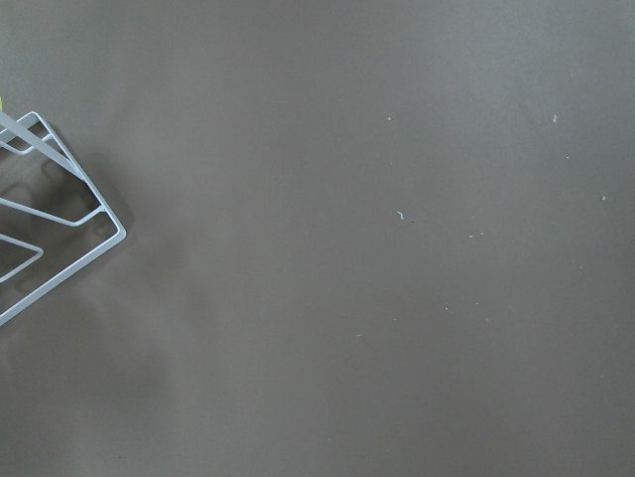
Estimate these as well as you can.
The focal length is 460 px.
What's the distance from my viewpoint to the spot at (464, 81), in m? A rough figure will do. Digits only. 0.41
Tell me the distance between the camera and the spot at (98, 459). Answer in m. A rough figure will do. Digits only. 0.35
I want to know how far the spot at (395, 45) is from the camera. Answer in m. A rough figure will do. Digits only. 0.42
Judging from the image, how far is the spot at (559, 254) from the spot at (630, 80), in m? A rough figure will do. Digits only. 0.18
